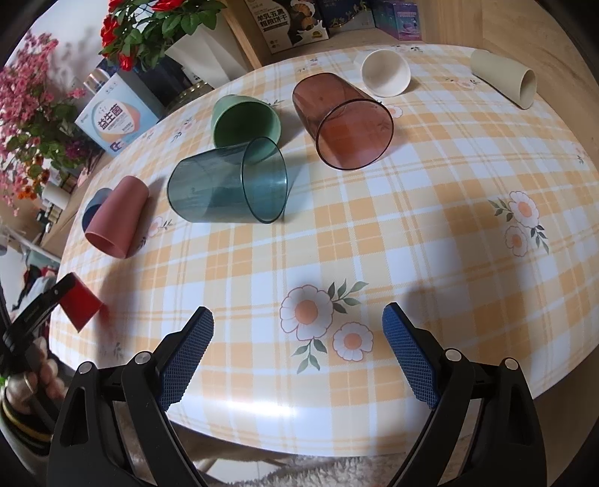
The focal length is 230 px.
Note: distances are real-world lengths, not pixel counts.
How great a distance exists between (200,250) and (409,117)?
0.262 m

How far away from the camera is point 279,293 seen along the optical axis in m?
0.169

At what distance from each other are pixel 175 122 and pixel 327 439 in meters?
0.569

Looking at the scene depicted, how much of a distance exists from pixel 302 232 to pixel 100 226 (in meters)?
0.245

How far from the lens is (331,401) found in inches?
4.95

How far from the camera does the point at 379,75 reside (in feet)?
0.703

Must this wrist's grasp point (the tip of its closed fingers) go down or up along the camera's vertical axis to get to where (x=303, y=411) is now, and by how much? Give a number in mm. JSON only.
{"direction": "down", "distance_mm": 72}

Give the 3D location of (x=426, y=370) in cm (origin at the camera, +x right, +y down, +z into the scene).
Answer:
(4.7, 4.3, 6.5)

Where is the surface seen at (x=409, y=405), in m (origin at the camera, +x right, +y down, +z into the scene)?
(0.072, 0.099, 0.108)

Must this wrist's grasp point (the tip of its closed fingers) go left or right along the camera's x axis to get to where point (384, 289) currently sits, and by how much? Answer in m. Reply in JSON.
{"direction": "right", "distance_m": 0.059}

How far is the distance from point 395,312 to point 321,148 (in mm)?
131

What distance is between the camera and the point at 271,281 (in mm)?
174

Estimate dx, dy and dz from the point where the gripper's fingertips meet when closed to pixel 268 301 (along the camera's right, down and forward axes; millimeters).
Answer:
(-21, 3, 40)

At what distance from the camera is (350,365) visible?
13.2cm

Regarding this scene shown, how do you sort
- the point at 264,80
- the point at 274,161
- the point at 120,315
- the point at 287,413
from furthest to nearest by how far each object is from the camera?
the point at 264,80 > the point at 120,315 > the point at 274,161 > the point at 287,413

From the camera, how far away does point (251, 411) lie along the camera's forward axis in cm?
13.7

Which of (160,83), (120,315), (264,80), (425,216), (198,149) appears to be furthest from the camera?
(160,83)

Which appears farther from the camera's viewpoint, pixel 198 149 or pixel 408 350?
pixel 198 149

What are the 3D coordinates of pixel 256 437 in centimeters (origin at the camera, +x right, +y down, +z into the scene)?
(-2.9, 13.9, 12.7)

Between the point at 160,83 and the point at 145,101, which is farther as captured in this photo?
the point at 160,83

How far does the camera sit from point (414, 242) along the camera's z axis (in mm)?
151

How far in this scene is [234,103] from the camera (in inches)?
7.03

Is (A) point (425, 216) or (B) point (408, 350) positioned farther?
(A) point (425, 216)

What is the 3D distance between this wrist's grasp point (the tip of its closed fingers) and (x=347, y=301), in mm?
40

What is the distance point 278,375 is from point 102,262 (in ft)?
1.141

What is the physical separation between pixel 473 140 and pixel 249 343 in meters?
0.283

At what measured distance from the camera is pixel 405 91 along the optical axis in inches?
8.72
